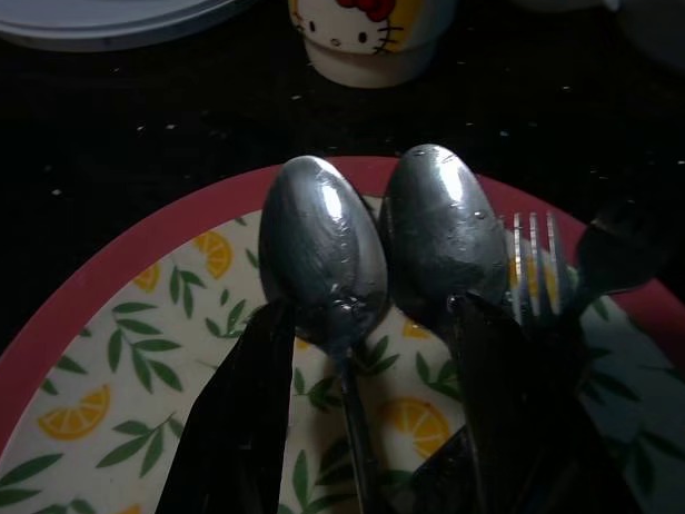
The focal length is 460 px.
range to point <248, 114> ... 224 millimeters.
the plate at <86, 322> z-depth ... 142 millimeters.
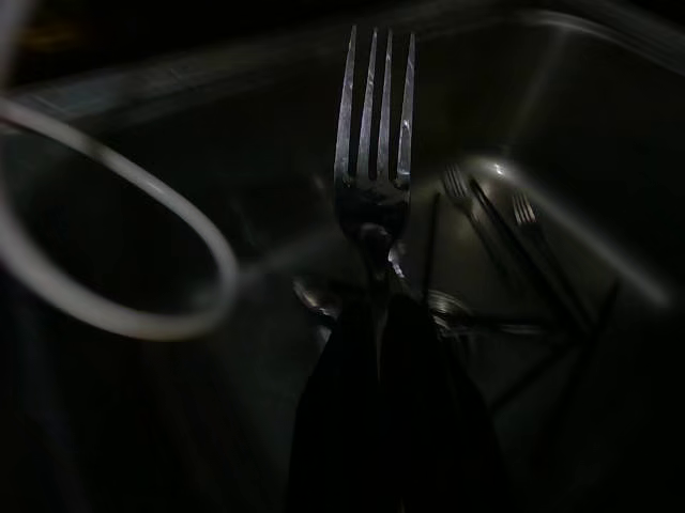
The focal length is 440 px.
range to the fork at <373, 198> ... 126 millimeters.
point <260, 454> z-depth ... 328 millimeters.
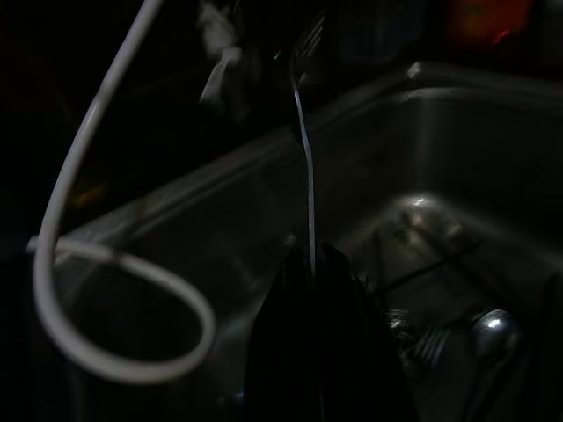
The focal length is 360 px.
range to point <89, 244> ... 307 millimeters.
point <467, 370> z-depth ... 385 millimeters.
